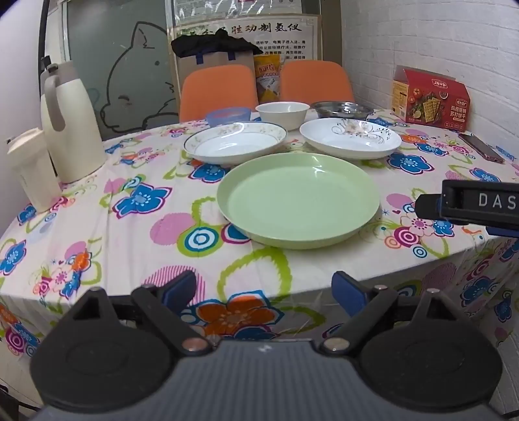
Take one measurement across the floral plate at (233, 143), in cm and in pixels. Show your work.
Actual span ≈ 16.8 cm
Opposite edges: (187, 153), (286, 133)
Span in pixels = √((286 - 187)² + (153 - 133)²) = 101 px
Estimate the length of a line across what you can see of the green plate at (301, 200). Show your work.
Actual span ≈ 17.4 cm
Opposite edges: (217, 201), (379, 201)
Span in pixels = 379 - 217 = 162 px
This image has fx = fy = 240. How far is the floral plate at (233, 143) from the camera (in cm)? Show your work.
Distance = focal length × actual span / span in pixels = 240 × 16.8 / 101 = 39.9 cm
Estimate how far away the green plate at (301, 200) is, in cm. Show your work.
Distance = focal length × actual span / span in pixels = 240 × 17.4 / 162 = 25.8 cm
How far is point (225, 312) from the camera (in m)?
0.18
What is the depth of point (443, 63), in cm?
53.5
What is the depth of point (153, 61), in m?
1.21
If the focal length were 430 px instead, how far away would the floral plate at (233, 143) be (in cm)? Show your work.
Distance = focal length × actual span / span in pixels = 430 × 16.8 / 101 = 71.5 cm
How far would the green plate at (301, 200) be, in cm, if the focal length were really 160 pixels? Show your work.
Distance = focal length × actual span / span in pixels = 160 × 17.4 / 162 = 17.2 cm
